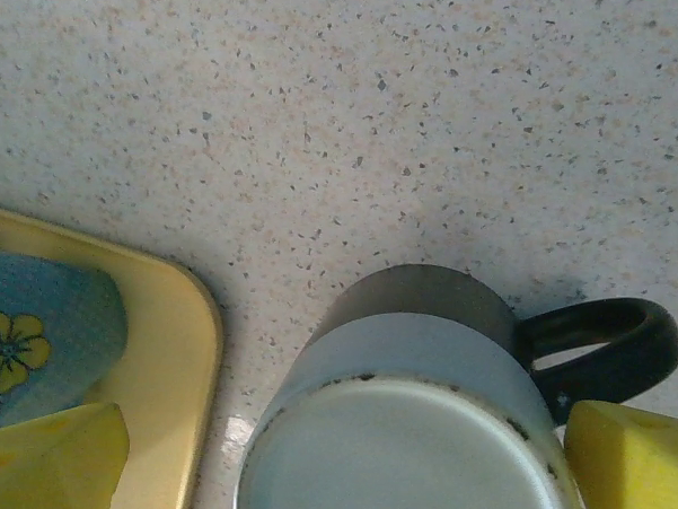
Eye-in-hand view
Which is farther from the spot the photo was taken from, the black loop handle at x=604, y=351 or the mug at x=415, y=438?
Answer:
black loop handle
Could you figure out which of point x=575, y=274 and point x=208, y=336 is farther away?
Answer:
point x=208, y=336
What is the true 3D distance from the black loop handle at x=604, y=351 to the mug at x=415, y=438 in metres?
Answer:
0.06
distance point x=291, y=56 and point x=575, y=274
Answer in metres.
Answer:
0.14
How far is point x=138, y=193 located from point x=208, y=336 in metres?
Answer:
0.07
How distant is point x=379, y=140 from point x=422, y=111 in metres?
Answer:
0.02
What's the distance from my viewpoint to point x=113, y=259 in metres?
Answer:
0.20
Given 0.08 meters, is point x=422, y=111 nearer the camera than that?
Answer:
No
